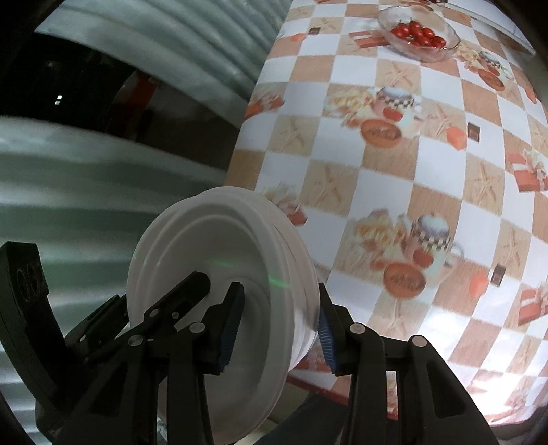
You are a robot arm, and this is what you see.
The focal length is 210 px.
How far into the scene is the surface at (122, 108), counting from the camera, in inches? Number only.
46.7

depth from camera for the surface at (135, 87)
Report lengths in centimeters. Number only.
120.1

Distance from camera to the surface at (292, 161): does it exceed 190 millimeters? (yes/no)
Yes.

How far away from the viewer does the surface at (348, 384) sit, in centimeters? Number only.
22.1

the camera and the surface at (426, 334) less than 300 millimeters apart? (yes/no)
Yes.

